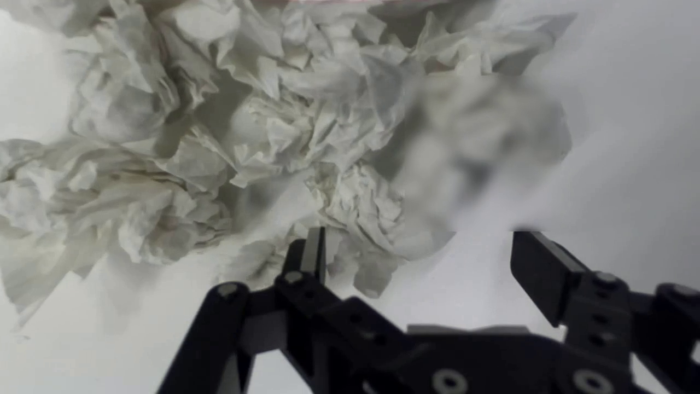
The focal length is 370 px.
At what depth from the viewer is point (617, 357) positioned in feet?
0.257

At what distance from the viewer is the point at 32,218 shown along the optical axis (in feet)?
0.417

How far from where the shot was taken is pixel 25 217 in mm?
127

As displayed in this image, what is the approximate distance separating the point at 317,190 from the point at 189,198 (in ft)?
0.161

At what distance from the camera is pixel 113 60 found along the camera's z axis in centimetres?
11.4

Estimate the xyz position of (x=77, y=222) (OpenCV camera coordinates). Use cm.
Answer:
(-9.2, 0.9, 12.9)

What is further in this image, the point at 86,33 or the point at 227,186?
the point at 227,186

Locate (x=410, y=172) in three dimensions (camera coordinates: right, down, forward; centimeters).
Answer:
(2.9, -1.0, 16.4)

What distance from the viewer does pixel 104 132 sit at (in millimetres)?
123

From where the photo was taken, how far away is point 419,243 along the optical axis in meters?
0.154

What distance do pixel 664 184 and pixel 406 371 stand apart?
175mm

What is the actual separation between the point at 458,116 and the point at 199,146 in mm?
101

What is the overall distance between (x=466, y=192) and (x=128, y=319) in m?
0.177

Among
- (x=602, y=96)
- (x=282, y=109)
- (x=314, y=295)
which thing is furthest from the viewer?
(x=602, y=96)

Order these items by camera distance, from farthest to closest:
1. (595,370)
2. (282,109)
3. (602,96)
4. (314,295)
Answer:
(602,96) > (282,109) > (314,295) > (595,370)

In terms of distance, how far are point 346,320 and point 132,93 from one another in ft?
0.311

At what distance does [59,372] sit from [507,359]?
228 mm

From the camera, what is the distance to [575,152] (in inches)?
6.50

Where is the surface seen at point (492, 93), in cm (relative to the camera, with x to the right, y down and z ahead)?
(5.4, -3.7, 13.6)

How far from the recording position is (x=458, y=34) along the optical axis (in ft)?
0.433

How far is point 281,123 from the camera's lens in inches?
5.01

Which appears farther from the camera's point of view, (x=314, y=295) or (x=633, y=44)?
(x=633, y=44)

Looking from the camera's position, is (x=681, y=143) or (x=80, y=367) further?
(x=80, y=367)
